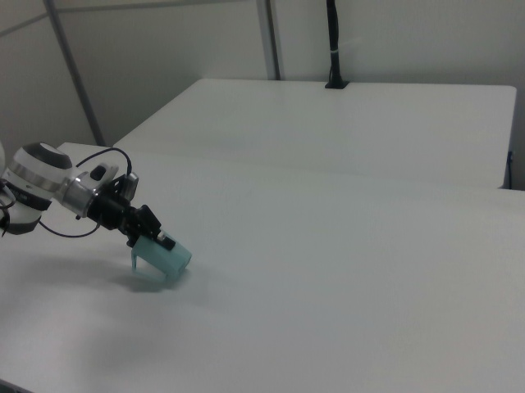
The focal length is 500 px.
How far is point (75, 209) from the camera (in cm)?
101.7
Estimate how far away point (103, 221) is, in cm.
101.9
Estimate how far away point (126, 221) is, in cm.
102.3
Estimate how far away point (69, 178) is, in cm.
100.7
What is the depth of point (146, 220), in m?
1.007
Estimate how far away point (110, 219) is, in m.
1.012
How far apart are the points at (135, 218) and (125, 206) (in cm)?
3.1
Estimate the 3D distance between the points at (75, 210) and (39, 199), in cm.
9.5
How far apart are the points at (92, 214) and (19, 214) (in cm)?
14.3
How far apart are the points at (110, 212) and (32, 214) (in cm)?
14.5
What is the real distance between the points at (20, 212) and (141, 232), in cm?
22.9
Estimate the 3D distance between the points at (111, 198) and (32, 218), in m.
0.154
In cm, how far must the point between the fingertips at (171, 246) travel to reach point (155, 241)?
3.4
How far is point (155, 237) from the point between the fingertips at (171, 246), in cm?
3.8
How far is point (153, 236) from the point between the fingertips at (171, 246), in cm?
4.3
